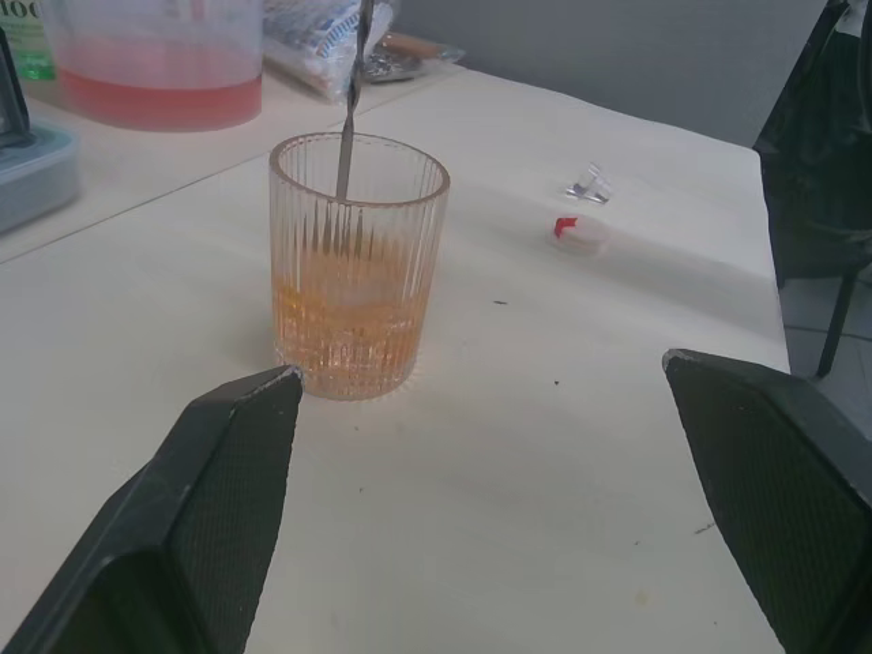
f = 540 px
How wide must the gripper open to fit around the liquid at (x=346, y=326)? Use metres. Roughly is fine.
0.06
